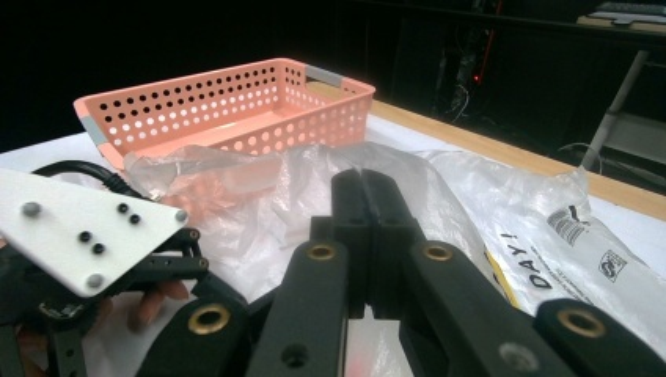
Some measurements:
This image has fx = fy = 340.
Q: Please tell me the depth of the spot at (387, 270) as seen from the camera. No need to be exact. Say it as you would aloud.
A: three inches
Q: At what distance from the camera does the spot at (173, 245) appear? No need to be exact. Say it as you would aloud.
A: nine inches
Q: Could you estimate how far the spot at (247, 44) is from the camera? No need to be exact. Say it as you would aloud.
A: fifty-one inches
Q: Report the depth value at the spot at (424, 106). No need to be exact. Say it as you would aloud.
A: sixty-seven inches
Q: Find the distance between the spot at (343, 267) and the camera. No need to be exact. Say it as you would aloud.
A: three inches
